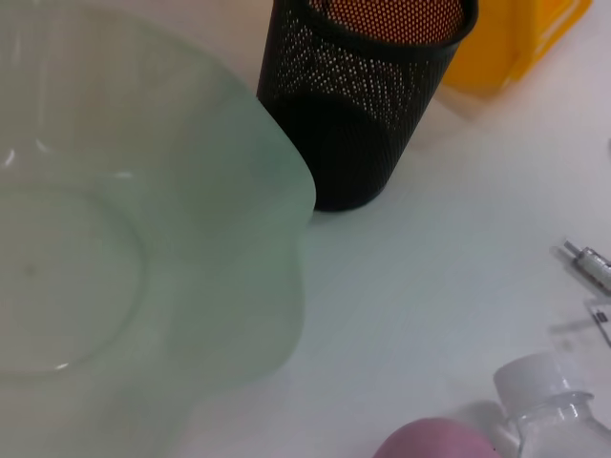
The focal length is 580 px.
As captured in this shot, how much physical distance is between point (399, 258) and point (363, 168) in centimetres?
5.0

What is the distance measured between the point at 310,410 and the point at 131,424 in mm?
71

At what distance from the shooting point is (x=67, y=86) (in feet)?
0.865

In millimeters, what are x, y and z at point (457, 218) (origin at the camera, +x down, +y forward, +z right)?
(-7, 314, 85)

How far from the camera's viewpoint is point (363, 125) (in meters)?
0.254

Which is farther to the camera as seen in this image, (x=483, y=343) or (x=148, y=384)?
(x=483, y=343)

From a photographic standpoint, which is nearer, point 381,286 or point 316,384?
point 316,384

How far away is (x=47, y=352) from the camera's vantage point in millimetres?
230

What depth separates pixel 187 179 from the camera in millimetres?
271

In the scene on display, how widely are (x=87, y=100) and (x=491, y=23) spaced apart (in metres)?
0.213

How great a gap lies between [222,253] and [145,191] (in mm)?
52

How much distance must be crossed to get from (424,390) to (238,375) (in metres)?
0.082

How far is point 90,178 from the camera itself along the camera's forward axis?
10.88 inches

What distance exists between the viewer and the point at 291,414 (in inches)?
9.35

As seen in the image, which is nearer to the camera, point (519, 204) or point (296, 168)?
point (296, 168)

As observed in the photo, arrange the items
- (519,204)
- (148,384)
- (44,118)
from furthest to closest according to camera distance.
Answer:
(519,204)
(44,118)
(148,384)

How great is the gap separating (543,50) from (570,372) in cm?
19.7

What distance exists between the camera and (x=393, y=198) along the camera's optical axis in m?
0.313

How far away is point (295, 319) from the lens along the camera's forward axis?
0.847 feet

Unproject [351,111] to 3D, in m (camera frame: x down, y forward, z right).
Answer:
(-0.051, 0.246, 0.022)

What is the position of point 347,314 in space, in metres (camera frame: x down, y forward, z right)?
(0.038, 0.268, 0.022)

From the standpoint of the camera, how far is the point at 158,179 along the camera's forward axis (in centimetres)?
27.8

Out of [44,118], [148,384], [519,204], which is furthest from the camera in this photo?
[519,204]
